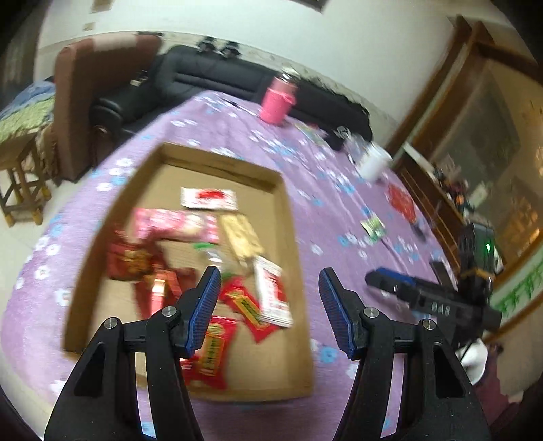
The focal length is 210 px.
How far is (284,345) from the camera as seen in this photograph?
189 mm

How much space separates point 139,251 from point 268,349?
0.154 meters

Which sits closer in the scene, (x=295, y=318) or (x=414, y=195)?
(x=295, y=318)

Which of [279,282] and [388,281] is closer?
[388,281]

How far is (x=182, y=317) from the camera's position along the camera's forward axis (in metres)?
0.074

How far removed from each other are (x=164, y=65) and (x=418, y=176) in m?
2.042

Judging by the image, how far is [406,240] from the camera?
1.545ft

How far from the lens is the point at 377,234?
0.405 m

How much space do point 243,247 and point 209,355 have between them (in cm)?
13.0

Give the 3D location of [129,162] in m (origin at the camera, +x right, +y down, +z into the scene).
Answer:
(-0.214, -0.092, 0.262)

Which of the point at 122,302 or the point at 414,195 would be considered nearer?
the point at 122,302

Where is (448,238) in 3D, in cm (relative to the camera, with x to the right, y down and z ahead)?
(103.6, 9.4, 87.6)

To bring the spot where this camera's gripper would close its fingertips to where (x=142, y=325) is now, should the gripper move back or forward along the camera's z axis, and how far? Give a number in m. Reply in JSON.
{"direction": "back", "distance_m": 0.062}

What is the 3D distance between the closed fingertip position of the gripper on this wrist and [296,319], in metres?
0.094

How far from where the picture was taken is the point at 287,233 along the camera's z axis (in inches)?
10.61

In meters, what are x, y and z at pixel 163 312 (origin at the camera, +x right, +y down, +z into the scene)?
(-0.043, 0.037, 0.072)

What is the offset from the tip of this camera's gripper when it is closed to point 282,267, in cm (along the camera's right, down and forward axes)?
(1.7, 2.1, 12.2)

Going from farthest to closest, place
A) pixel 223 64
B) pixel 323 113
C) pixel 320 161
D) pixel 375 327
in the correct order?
1. pixel 323 113
2. pixel 223 64
3. pixel 320 161
4. pixel 375 327

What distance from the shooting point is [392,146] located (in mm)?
1576

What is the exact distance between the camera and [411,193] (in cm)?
124.4

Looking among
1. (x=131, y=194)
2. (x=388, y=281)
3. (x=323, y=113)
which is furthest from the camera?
(x=323, y=113)

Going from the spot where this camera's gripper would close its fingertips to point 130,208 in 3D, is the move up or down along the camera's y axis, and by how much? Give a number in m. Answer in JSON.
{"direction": "up", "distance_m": 0.052}

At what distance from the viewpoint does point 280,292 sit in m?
0.207

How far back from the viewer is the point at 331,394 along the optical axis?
0.162 m

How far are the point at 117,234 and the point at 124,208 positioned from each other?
0.175ft

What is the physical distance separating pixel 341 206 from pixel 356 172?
0.833 ft

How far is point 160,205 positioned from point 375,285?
27.2 centimetres
